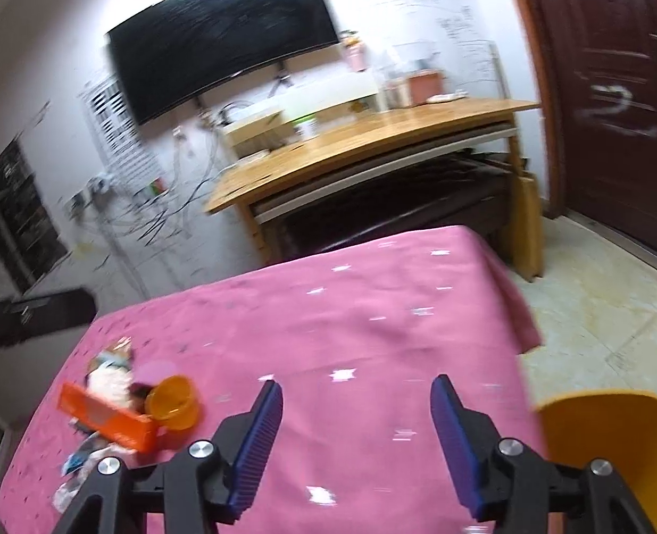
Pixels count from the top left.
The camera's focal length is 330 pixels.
direct distance the wall-mounted dark screen seen at <225, 65>–the spot at pixel <262, 368>	140.5 centimeters.
true distance the spot at pixel <583, 166> to the spot at pixel <104, 176>	237.7 centimeters.
